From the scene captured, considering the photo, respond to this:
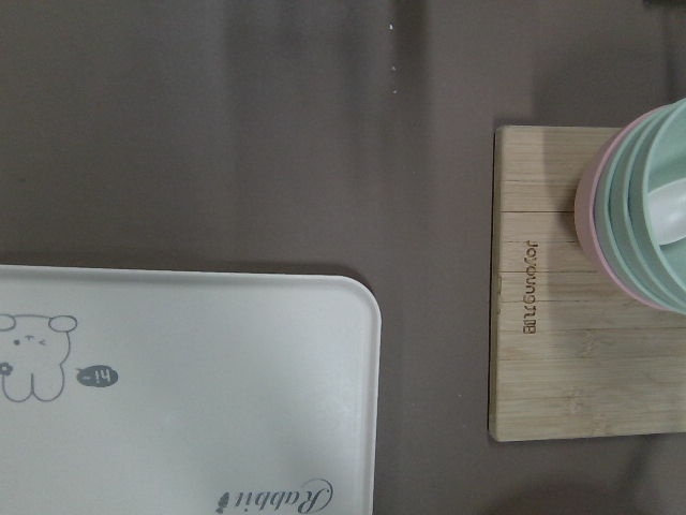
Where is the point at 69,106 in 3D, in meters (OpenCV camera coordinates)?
(-0.191, -0.104, 0.344)

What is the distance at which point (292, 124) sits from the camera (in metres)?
0.357

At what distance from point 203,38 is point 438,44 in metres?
0.169

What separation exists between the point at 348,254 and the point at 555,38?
22.4cm

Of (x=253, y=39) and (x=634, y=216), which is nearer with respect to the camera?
(x=634, y=216)

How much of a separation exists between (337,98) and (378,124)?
36 mm

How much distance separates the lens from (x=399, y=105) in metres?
0.362

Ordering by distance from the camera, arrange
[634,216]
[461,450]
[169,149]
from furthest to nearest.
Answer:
[461,450]
[169,149]
[634,216]

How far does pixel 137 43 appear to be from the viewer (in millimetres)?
345

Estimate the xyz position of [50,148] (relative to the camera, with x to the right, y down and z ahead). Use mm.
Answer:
(-204, -75, 345)

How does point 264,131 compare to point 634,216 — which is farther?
point 264,131

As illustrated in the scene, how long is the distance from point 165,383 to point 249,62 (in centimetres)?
23.8

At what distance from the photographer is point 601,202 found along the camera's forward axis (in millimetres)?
297

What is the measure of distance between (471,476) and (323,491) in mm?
116

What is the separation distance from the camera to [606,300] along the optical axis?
14.76 inches

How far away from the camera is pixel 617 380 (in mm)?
381

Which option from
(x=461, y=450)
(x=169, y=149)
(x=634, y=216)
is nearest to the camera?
(x=634, y=216)

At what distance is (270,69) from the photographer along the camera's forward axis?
13.91 inches

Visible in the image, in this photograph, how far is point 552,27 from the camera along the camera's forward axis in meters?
0.369

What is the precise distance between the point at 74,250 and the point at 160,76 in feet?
0.449

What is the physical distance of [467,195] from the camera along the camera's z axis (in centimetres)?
37.1

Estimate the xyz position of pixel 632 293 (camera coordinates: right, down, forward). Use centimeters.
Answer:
(18.3, 2.4, 31.3)

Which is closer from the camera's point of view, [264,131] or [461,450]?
[264,131]
